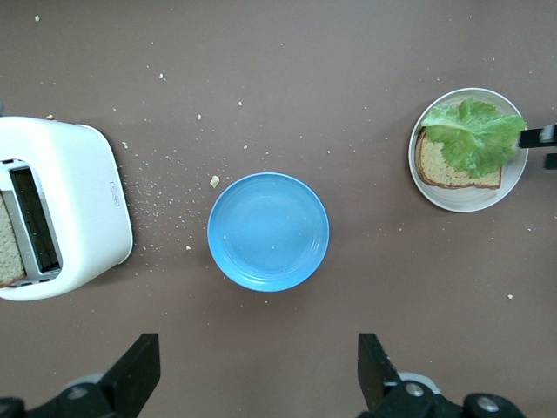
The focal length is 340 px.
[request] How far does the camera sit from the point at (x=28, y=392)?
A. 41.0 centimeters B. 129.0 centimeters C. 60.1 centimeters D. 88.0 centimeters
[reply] C
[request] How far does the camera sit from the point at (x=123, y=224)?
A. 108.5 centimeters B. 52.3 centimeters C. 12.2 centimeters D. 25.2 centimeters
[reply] B
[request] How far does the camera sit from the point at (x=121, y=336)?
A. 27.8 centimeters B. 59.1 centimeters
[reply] B
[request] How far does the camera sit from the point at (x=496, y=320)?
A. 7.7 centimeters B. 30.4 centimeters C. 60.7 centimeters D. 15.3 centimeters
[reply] C
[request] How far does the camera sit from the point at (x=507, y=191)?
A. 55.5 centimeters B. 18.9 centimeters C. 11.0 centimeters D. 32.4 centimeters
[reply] A
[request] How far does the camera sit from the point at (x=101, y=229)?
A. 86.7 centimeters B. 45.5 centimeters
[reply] B
